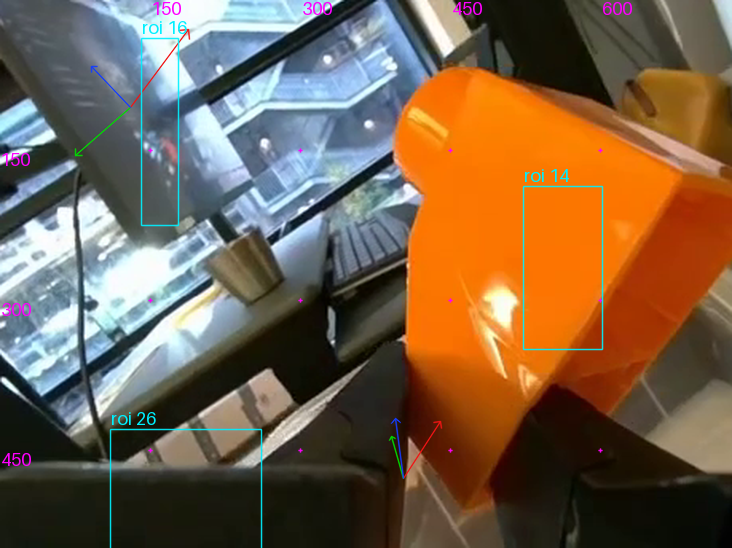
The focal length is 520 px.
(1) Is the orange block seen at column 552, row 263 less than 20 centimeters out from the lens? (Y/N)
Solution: Y
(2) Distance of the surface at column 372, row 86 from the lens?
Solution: The depth at the surface at column 372, row 86 is 317.4 centimeters.
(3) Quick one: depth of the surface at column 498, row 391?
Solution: The camera is separated from the surface at column 498, row 391 by 8.0 centimeters.
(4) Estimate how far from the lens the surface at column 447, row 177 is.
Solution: By my estimate, the surface at column 447, row 177 is 8.6 centimeters from the camera.
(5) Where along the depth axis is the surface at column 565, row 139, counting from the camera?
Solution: Looking through the camera, the surface at column 565, row 139 is about 7.0 centimeters away.
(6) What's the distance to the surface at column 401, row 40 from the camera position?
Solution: The surface at column 401, row 40 lies at roughly 316.6 centimeters from the camera.
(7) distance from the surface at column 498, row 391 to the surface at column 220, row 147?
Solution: The 3D distance between the surface at column 498, row 391 and the surface at column 220, row 147 comes to 103.3 centimeters.
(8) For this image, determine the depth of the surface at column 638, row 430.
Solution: Looking through the camera, the surface at column 638, row 430 is about 32.8 centimeters away.
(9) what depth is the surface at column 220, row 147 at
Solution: The range from the camera to the surface at column 220, row 147 is 103.0 centimeters.
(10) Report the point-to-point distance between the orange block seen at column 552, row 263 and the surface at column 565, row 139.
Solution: The real-world distance between the orange block seen at column 552, row 263 and the surface at column 565, row 139 is approximately 1.7 centimeters.
